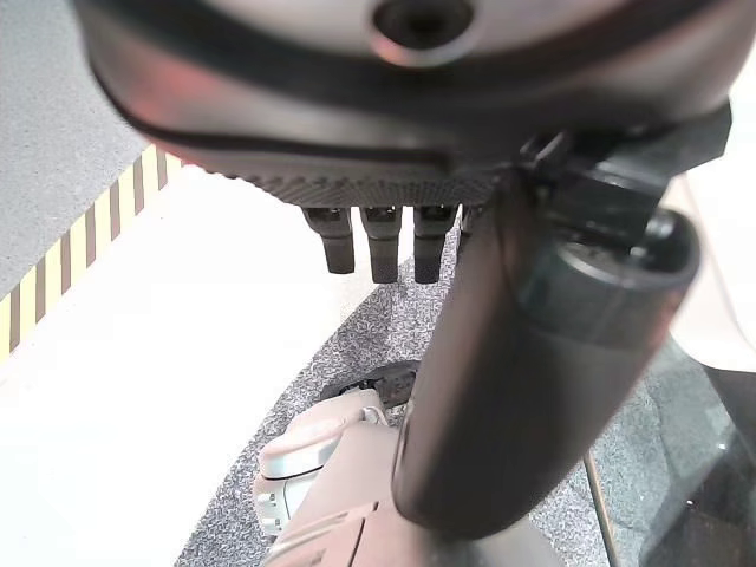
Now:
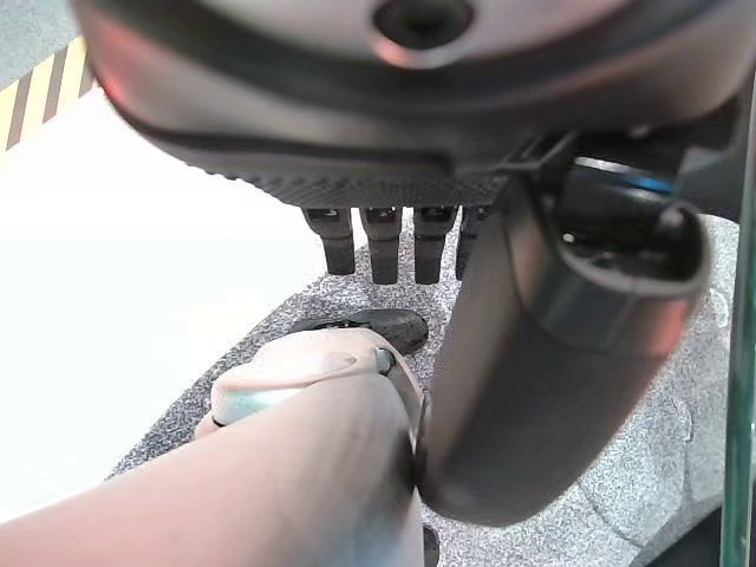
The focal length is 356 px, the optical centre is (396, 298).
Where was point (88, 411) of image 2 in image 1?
[146, 521]
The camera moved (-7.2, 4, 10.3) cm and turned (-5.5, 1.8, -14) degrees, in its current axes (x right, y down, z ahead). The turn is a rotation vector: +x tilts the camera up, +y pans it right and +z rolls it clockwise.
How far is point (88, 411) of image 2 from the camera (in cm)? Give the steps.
Match in image 1: (146, 521)
Lens distortion: small
With the camera's turn undone = (146, 521) rotated by (5.5, -1.8, 14) degrees = (99, 416)
Disparity in x = 99 - 88 = 11 px
Pixels from centre = 99 - 396 = -297 px
Depth = (focal length · move right - pixels from centre · move ahead) / disparity = (356 · (-7.2) - (-297) · 10.3) / 11 = (-2563.2 - (-3059.1)) / 11 = 495.9 / 11 = 45.1 cm
